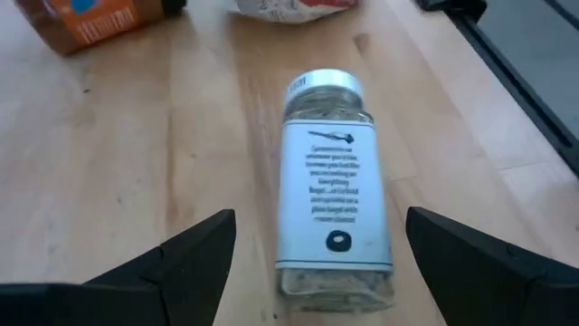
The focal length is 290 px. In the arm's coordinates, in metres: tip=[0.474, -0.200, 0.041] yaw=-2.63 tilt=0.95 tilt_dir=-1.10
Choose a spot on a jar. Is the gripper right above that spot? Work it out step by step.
Jar: at (335, 194)
Spot straight below the gripper: (318, 217)
Gap right in the image ≈ 0.007 m
Gap up in the image ≈ 0.008 m
Image right, in the arm's axes = (cos(yaw), sin(yaw)) = (cos(-2.63), sin(-2.63)) = (-0.872, -0.490)
Image up, in the arm's axes = (-sin(yaw), cos(yaw)) = (0.490, -0.872)
Move = gap right * image right + gap up * image up = 0.007 * (-0.872, -0.490) + 0.008 * (0.490, -0.872) = (-0.002, -0.010) m
Target = tip + move = (0.474, -0.200) + (-0.002, -0.010) = (0.472, -0.210) m
Distance to move = sqrt((-0.002)^2 + (-0.010)^2) = 0.010 m
Lined up (within 0.02 m)? 0.010 < 0.02, so yes
